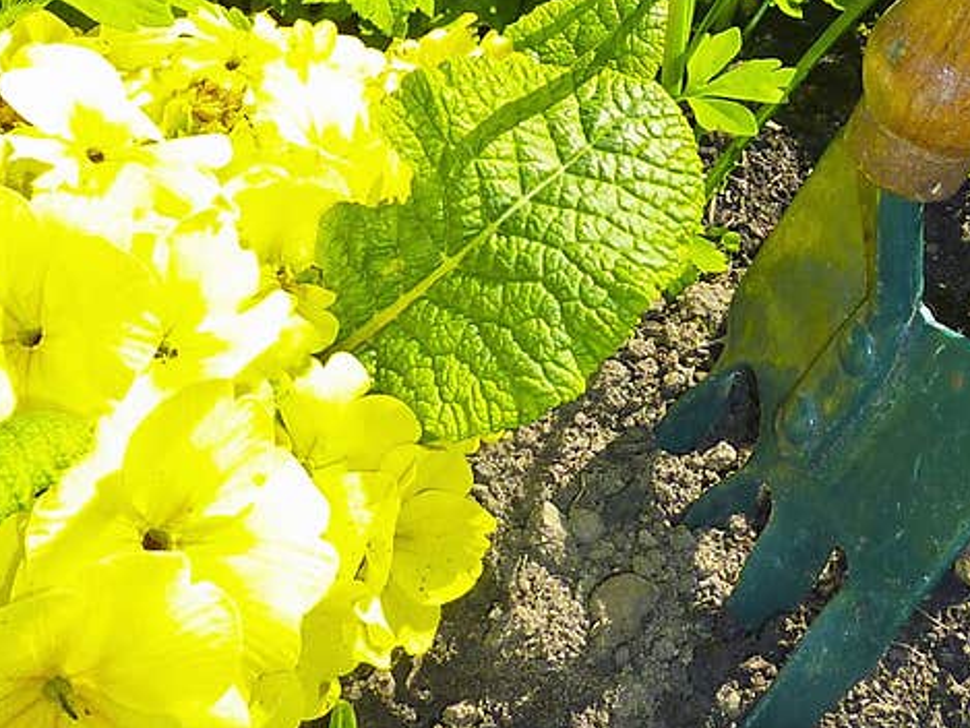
From the image, the width of the serrated leaf at (516,238) is estimated at 2 inches.
The serrated leaf at (516,238) has a depth from the camera of 13 inches.
